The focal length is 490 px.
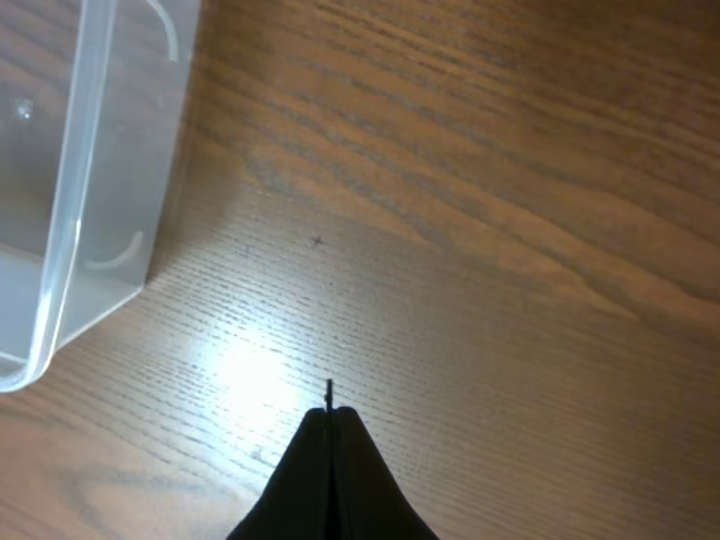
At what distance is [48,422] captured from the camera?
11.32 inches

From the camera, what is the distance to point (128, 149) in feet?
0.767

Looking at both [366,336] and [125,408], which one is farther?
[125,408]

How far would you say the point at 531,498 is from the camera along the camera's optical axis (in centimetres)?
27.4

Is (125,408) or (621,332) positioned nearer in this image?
(621,332)

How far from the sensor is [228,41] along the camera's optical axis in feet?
0.767

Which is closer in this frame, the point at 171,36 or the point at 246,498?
the point at 171,36

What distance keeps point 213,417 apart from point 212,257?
0.095m

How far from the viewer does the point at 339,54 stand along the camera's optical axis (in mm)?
232

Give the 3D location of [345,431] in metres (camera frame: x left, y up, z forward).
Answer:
(0.003, -0.028, 0.084)

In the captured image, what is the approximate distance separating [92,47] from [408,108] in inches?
5.52

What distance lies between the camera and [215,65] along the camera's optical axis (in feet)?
0.776

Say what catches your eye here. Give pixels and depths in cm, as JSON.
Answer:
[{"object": "container", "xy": [78, 165], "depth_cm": 15.2}]

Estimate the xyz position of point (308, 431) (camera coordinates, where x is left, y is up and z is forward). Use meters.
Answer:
(0.009, -0.027, 0.082)

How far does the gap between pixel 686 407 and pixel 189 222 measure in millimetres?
273

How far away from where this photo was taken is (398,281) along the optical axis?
253 millimetres

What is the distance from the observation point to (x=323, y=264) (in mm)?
254

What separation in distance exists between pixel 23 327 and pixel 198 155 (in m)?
0.115
